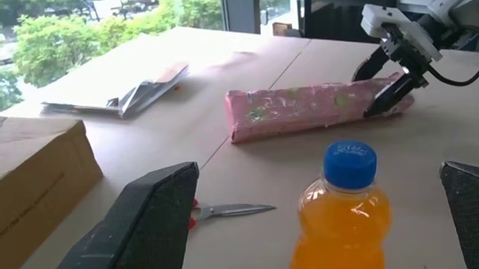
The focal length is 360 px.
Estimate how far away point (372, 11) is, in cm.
40.4
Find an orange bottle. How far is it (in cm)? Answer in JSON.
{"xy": [339, 244], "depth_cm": 19.0}
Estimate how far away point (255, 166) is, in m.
0.44
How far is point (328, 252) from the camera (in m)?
0.19
